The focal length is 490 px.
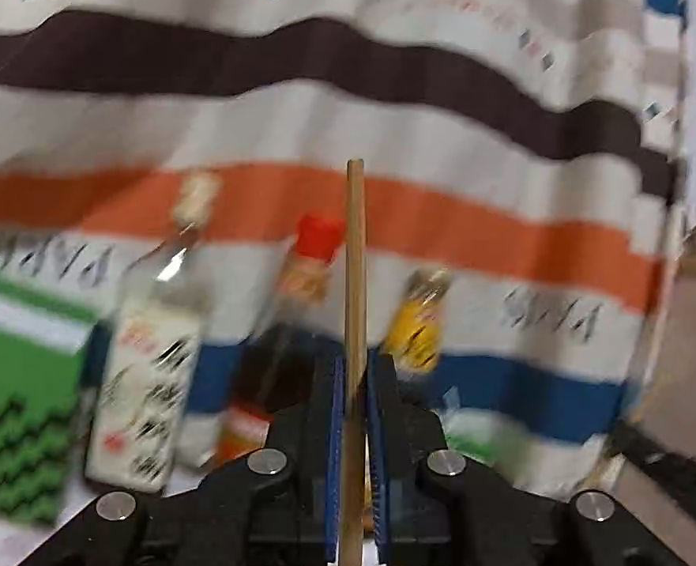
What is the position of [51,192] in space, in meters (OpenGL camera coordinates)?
(-0.231, 0.066, -0.323)

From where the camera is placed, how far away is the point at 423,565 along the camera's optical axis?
73 millimetres

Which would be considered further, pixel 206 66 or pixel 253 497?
pixel 206 66

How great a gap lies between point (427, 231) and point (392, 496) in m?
0.35

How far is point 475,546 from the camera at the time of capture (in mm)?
63

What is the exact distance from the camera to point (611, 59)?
0.41 metres

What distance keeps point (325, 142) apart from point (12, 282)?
29.7 centimetres

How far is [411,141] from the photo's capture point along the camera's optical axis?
0.40m

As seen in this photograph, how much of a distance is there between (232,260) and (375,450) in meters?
0.29

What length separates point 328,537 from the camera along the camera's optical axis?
0.236ft

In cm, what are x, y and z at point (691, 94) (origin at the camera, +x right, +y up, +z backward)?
(44.9, 23.3, -48.0)

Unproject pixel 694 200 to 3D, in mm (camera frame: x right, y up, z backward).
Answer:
(423, 91, -477)

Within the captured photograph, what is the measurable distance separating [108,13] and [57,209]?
163 millimetres

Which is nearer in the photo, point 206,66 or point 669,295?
point 206,66

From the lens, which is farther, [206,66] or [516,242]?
[516,242]

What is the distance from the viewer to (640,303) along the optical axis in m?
0.47

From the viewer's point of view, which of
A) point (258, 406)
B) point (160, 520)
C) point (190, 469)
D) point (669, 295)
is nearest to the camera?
point (160, 520)

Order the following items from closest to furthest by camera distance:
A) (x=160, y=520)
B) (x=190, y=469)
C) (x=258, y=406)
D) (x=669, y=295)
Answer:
1. (x=160, y=520)
2. (x=258, y=406)
3. (x=190, y=469)
4. (x=669, y=295)

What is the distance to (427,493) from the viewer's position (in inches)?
3.16

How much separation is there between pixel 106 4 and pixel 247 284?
23.4 cm

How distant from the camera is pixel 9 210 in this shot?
1.028ft

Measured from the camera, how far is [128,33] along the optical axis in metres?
0.28

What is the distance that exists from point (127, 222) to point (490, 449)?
38.4 cm
